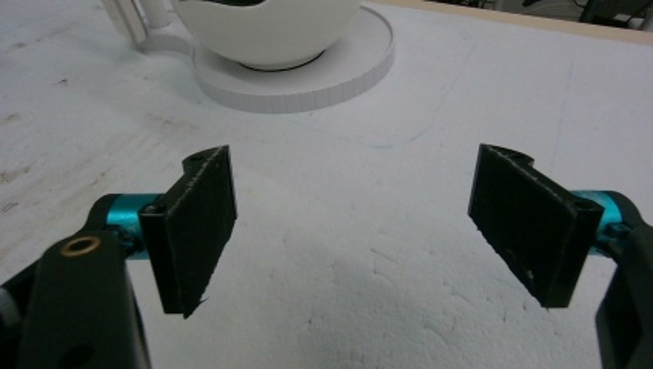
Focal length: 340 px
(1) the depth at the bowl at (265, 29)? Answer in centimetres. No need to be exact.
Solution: 20 cm.
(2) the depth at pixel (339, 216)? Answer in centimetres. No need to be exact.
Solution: 17 cm.
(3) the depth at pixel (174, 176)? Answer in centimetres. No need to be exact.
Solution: 20 cm.
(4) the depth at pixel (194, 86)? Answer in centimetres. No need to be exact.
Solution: 26 cm.
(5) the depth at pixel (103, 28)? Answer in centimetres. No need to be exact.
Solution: 36 cm.
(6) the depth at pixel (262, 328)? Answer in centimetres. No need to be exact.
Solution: 14 cm.
